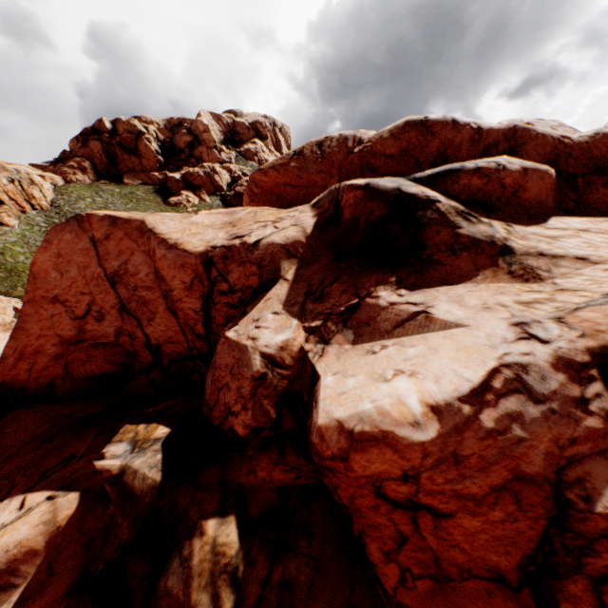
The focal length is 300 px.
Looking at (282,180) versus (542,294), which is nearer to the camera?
(542,294)

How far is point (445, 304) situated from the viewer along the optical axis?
425 inches

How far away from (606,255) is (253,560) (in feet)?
50.9

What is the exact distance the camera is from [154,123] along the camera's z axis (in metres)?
68.7

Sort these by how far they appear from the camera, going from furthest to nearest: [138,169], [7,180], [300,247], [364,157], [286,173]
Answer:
[138,169], [7,180], [286,173], [364,157], [300,247]

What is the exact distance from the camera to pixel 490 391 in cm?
706

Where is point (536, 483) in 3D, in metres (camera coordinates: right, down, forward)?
(5.03, 3.88, 6.58)

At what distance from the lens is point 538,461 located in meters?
6.56

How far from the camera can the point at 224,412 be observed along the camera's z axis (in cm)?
1143

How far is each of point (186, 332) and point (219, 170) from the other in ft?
187

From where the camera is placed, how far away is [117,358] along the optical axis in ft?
60.6

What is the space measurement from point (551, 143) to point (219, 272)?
19739mm

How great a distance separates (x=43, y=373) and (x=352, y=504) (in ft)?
67.8

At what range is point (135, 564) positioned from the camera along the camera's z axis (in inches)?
365

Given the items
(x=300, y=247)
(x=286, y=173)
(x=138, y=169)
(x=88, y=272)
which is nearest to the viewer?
(x=300, y=247)

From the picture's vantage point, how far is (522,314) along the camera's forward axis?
9.31 m

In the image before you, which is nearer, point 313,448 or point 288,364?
point 313,448

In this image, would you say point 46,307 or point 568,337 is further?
point 46,307

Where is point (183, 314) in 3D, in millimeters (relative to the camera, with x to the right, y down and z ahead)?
(-6696, 609, 16938)

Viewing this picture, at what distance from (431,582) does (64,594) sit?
11.7 meters

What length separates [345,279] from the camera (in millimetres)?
13898

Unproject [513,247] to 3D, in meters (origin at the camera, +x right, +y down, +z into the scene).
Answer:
(8.27, -2.23, 12.00)

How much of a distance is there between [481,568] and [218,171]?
229 feet
